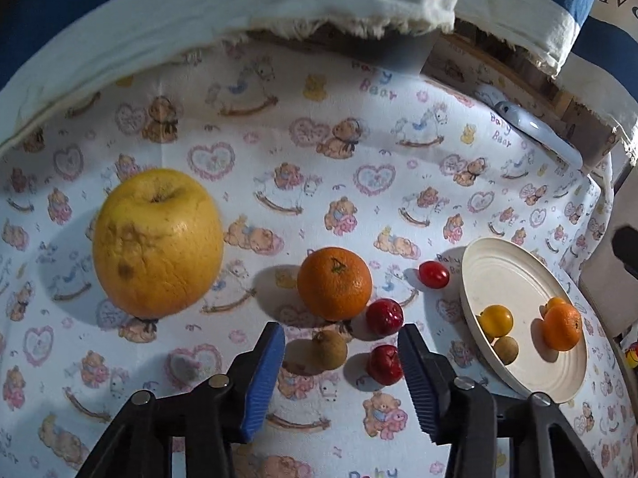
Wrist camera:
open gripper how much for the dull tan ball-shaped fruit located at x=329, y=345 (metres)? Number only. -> 0.019
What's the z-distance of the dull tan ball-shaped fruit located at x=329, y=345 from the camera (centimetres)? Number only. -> 15.3
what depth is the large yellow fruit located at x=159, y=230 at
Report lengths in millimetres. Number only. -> 112
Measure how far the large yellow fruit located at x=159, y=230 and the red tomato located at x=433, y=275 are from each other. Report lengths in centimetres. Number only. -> 20.4
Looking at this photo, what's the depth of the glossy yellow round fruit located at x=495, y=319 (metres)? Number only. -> 0.196
